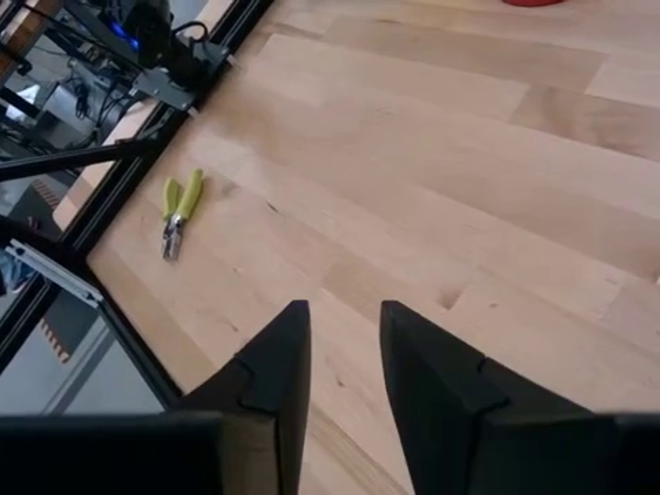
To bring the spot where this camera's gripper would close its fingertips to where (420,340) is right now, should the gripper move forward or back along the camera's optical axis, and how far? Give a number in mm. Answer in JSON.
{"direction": "back", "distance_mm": 27}

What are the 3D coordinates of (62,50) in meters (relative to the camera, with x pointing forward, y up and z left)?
(2.605, 1.199, 1.626)

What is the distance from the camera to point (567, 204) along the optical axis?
387 mm

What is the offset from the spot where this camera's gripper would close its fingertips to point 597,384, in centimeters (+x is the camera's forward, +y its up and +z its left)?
(21.7, -8.0, -18.5)

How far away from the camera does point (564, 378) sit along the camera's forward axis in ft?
1.104

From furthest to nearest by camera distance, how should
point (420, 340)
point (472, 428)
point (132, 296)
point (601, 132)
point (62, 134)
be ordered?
point (62, 134)
point (132, 296)
point (601, 132)
point (420, 340)
point (472, 428)

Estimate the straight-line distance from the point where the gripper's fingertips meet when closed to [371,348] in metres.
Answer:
0.318

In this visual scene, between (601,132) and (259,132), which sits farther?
(259,132)

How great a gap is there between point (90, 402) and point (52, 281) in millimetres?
1392

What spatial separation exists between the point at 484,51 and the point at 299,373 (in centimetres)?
51.1

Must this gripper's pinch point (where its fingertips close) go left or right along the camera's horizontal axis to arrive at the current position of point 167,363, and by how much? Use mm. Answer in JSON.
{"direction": "left", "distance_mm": 203}

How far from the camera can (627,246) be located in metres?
0.353

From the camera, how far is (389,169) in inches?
19.24

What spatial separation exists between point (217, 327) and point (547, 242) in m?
0.353

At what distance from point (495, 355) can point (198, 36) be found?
74.3 cm

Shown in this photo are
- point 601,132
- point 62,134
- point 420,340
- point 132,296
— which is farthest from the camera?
point 62,134

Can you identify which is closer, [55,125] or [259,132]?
[259,132]

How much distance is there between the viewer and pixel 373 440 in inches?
15.06

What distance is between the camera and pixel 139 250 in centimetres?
64.5

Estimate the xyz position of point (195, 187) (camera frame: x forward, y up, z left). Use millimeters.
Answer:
(619, 84, 190)

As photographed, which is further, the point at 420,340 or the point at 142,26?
the point at 142,26

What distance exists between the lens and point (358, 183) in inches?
19.74

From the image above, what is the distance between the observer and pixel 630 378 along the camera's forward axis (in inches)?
12.55

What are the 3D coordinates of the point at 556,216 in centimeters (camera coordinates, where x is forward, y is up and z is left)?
(38.7, 2.6, -19.1)

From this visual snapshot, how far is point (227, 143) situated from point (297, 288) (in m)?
0.279

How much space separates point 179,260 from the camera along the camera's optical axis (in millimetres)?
594

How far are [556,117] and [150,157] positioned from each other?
0.582 metres
